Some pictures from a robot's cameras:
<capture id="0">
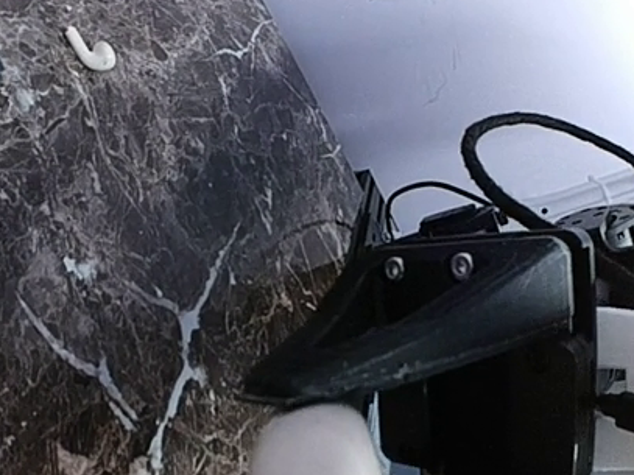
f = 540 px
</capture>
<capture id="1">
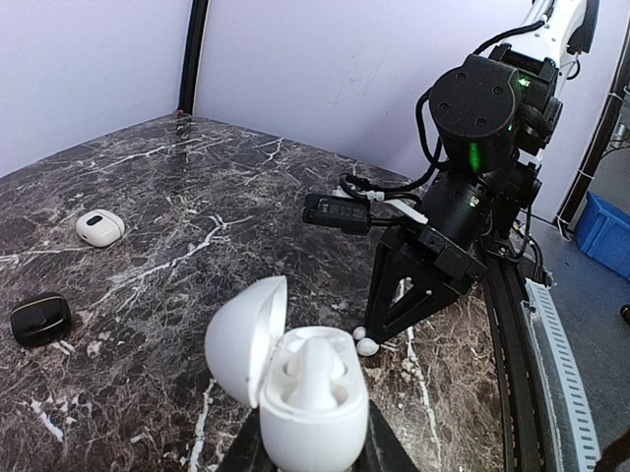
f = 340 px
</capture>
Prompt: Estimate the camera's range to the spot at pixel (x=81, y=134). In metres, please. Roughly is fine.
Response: 0.54

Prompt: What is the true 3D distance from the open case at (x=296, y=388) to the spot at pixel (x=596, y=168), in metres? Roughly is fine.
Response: 0.86

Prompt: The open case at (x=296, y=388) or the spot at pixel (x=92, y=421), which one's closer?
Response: open case at (x=296, y=388)

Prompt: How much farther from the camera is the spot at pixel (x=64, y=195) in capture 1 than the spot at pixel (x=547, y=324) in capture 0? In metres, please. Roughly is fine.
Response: 0.25

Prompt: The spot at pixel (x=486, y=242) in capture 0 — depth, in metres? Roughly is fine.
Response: 0.13

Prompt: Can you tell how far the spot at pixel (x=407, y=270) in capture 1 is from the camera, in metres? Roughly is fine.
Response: 0.25

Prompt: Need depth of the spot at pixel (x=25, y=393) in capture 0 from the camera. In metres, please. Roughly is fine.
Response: 0.16

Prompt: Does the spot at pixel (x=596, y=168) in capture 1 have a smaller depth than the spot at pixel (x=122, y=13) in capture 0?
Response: Nope

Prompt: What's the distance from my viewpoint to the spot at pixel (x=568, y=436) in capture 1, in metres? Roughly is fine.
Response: 0.21

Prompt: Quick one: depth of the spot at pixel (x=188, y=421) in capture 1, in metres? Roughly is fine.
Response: 0.19

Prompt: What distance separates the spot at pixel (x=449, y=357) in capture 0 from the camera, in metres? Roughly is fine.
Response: 0.10

